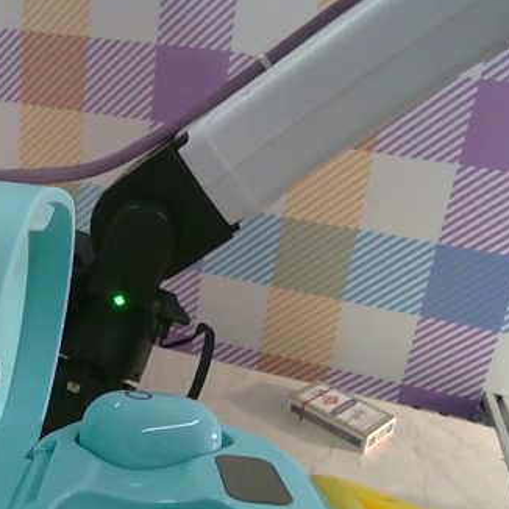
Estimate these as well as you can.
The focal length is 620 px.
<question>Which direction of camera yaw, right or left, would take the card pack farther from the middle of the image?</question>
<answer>Left</answer>
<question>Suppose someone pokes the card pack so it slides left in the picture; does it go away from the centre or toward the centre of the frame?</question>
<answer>Toward the centre</answer>
